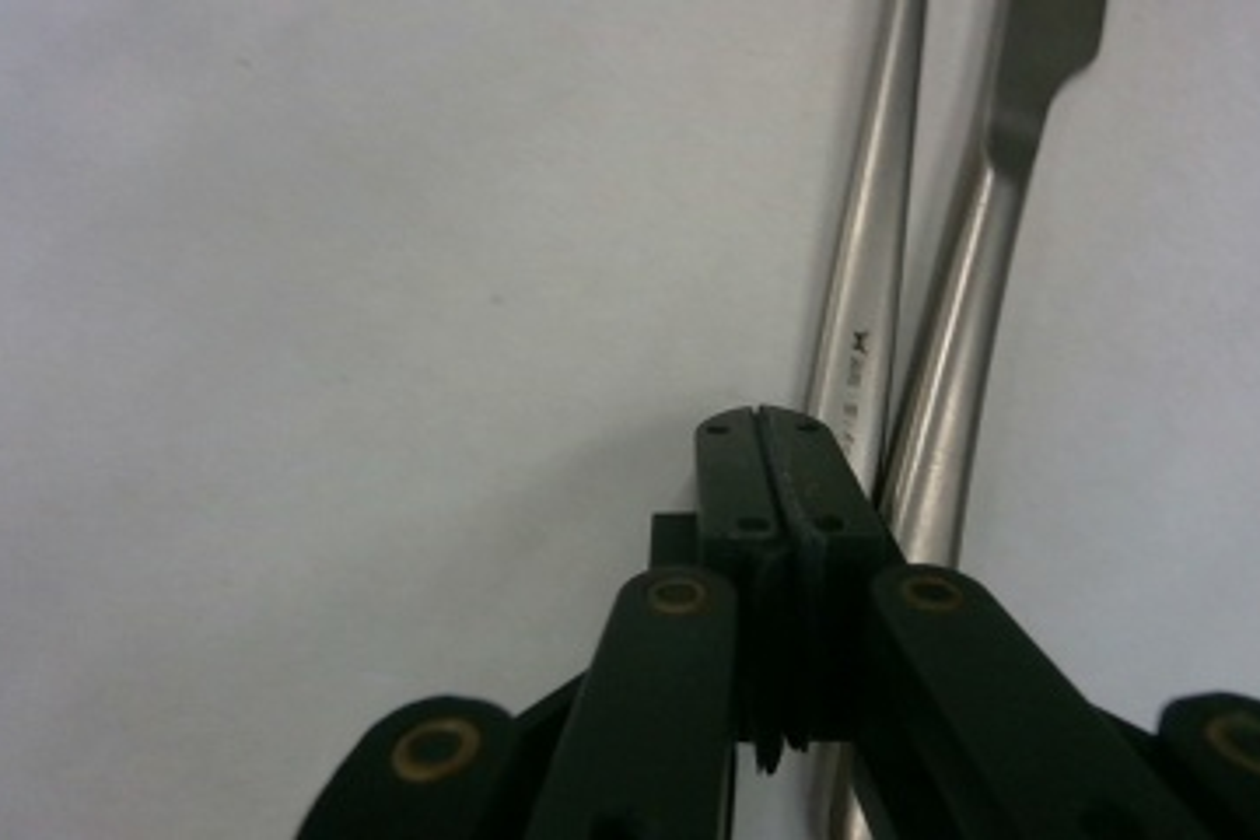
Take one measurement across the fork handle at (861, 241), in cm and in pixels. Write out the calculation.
True span: about 1.1 cm
Edges: (836, 238), (902, 247)
Apparent span = sqrt((902 - 836)^2 + (247 - 238)^2) = 67 px
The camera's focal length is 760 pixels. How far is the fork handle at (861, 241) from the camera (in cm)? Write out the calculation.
Depth = focal length * true span / apparent span = 760 * 1.1 / 67 = 12.5 cm
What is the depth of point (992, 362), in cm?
12.3
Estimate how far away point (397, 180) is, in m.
0.11
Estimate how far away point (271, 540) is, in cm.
10.0
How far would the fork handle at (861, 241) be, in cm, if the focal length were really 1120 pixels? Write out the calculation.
Depth = focal length * true span / apparent span = 1120 * 1.1 / 67 = 18.4 cm
